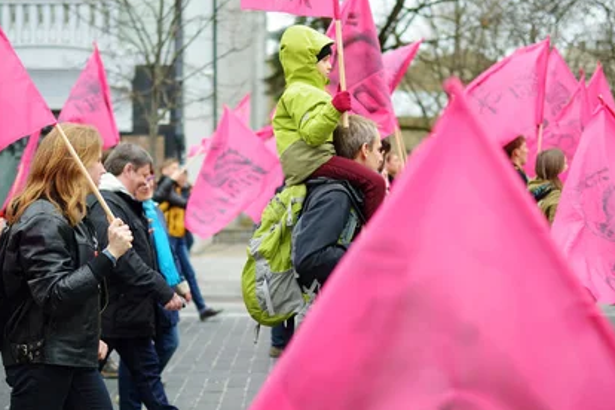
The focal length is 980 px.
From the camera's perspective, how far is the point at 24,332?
379 cm

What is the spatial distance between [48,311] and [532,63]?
597 centimetres

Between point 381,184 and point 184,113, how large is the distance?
58.8ft

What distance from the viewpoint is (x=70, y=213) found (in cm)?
396

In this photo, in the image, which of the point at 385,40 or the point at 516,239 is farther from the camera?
the point at 385,40

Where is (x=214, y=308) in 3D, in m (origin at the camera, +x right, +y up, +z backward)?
(-1.13, -1.26, -11.98)

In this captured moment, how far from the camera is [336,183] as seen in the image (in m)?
4.36

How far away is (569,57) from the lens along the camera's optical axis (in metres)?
27.1

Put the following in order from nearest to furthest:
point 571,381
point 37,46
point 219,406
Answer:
point 571,381 < point 219,406 < point 37,46

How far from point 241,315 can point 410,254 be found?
9.69 metres

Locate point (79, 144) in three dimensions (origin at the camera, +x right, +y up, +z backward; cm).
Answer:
(-95, 25, -411)

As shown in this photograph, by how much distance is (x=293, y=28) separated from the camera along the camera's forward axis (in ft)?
16.0

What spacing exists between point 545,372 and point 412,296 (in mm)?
257

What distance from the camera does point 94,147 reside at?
416 centimetres

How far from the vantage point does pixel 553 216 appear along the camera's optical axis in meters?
6.86

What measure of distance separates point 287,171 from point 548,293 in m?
2.92

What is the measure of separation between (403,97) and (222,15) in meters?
13.0

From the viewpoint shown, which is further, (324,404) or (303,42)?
(303,42)

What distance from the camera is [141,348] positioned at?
5.63m

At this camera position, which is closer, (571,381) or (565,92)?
(571,381)

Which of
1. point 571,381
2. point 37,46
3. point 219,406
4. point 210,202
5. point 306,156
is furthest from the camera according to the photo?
point 37,46

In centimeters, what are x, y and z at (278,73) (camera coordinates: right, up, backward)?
(-83, 378, -2822)

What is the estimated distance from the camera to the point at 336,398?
5.62 feet
